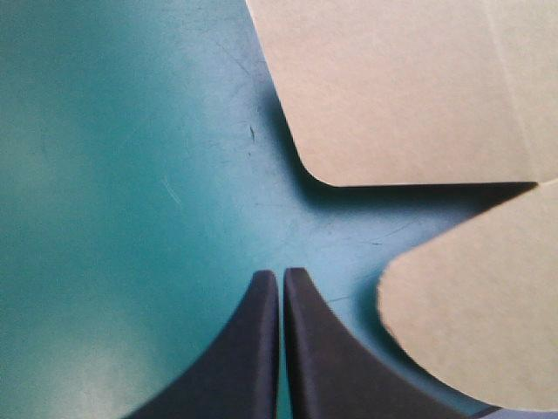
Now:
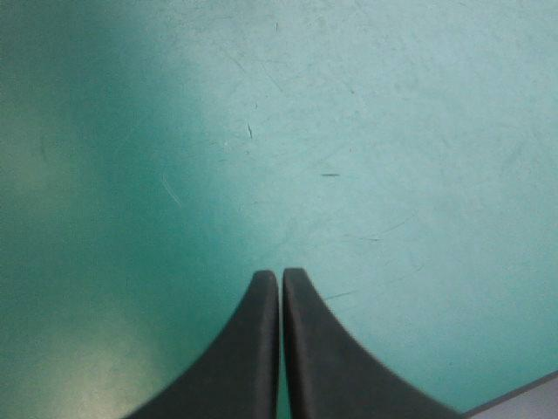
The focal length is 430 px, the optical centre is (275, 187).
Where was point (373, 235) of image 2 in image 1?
[374, 238]
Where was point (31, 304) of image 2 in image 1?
[30, 303]
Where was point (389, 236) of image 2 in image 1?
[390, 240]
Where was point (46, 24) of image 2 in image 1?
[48, 22]
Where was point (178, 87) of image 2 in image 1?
[180, 88]
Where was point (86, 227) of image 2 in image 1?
[86, 227]
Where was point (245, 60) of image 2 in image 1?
[248, 62]
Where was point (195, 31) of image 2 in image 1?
[198, 32]
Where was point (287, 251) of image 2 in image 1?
[287, 254]
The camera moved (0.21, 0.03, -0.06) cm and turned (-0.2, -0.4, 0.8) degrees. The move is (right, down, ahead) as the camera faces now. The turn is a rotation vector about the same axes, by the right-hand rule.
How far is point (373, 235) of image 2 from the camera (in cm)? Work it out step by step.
Match in image 1: (374, 238)
Lens distortion: small
Without the rotation = (374, 238) rotated by (0.2, 0.4, -0.8) degrees = (378, 235)
Disparity in x = 378 - 373 = 5 px, too small to triangulate
Estimated depth ≈ 21.7 cm
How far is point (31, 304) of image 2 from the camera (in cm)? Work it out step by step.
Match in image 1: (30, 303)
Lens distortion: small
Without the rotation = (30, 303) rotated by (0.2, 0.4, -0.8) degrees = (36, 304)
Disparity in x = 36 - 31 = 5 px, too small to triangulate
Estimated depth ≈ 21.1 cm
